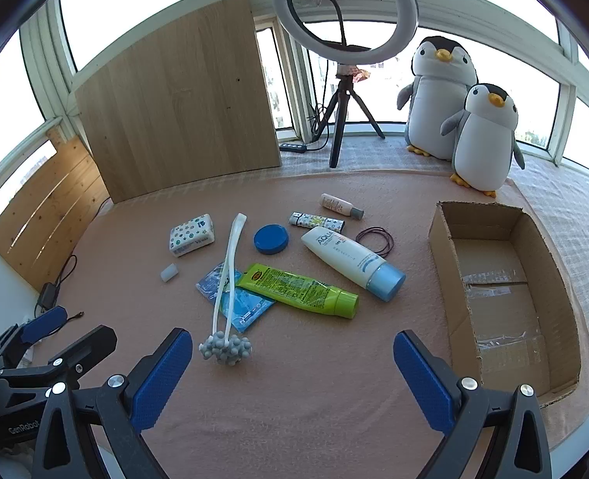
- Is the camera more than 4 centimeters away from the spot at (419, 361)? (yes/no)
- Yes
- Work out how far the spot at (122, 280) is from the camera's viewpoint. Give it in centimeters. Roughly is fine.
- Around 36 centimeters
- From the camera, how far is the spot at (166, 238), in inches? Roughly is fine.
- Around 16 inches
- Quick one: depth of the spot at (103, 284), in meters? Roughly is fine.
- Around 0.37 meters
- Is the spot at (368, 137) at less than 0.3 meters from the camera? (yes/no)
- No
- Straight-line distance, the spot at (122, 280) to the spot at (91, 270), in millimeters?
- Around 157 millimeters
